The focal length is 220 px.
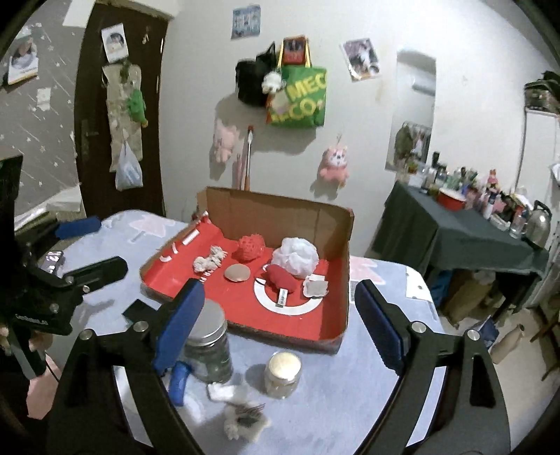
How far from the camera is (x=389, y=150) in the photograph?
1.20 meters

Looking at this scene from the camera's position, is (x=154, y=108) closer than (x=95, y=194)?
No

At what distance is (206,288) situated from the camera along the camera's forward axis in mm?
389

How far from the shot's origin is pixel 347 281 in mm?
341

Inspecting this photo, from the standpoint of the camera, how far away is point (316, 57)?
104.7 cm

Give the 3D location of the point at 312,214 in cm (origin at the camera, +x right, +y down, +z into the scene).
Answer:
(7.5, -2.0, 47.0)

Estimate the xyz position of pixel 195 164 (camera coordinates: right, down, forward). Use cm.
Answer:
(-64.3, -46.2, 156.4)

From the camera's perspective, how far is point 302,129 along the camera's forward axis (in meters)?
1.28

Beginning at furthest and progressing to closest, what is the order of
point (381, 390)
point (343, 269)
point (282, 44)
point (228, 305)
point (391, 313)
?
point (282, 44) > point (343, 269) > point (228, 305) > point (381, 390) > point (391, 313)

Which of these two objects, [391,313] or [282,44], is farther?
[282,44]

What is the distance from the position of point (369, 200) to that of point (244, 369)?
4.439 feet

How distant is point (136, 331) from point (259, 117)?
4.749 feet

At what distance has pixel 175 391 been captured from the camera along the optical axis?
19.2 cm

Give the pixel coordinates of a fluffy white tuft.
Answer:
(244, 416)

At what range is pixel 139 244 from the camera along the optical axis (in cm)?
49.0

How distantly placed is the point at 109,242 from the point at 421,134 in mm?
1654

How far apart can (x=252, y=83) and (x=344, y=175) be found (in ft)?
2.58

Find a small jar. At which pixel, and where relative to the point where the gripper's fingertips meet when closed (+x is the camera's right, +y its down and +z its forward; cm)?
(282, 375), offset (0.4, 12.5, 5.9)

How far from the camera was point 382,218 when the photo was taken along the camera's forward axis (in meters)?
1.40
